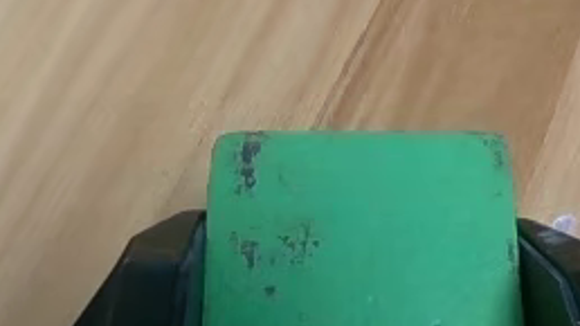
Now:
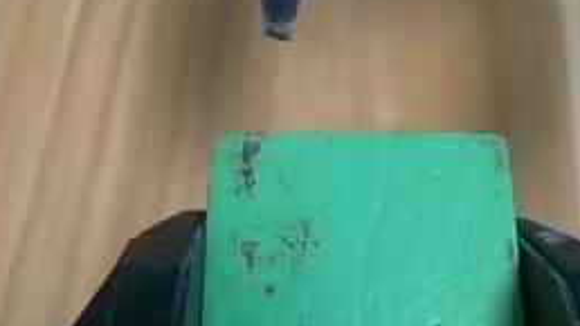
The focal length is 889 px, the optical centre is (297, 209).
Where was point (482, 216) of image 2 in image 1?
moved
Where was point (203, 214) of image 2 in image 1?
on the gripper
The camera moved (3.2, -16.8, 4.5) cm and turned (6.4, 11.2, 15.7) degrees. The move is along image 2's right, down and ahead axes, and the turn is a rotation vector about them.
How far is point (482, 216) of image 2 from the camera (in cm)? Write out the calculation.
Match in image 1: it moved, so can't triangulate
Estimated depth ≈ 11.1 cm
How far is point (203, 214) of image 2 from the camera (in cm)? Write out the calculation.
Match in image 1: it moves with the camera, so can't triangulate
Estimated depth ≈ 11.5 cm
